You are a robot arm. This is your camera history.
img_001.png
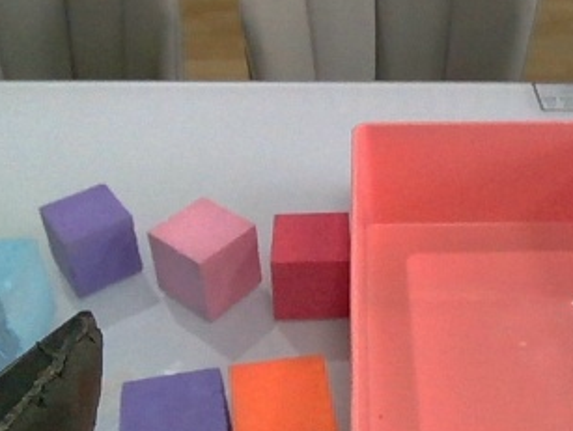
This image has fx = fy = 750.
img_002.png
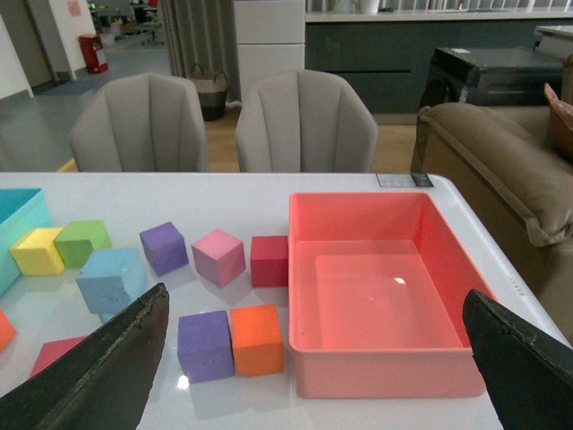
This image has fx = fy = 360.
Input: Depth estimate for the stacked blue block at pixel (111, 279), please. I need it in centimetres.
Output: I'd say 46 cm.
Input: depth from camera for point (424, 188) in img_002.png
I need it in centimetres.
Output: The depth is 86 cm.
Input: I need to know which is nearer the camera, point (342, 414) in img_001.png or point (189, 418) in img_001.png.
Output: Point (189, 418) in img_001.png is in front.
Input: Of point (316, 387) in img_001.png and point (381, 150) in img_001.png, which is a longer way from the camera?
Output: Farther: point (381, 150) in img_001.png
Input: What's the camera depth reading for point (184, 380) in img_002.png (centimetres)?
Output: I'd say 45 cm.
